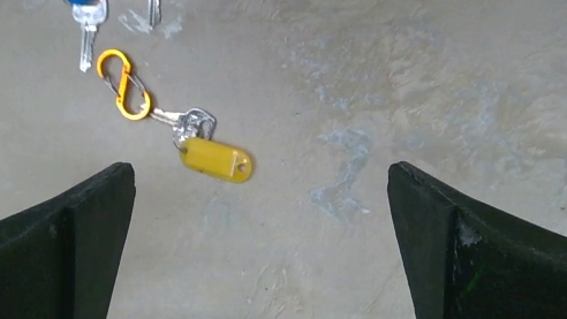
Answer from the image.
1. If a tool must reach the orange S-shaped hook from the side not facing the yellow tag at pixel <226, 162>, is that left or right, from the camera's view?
left
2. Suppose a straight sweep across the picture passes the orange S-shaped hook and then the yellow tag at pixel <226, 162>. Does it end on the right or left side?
right
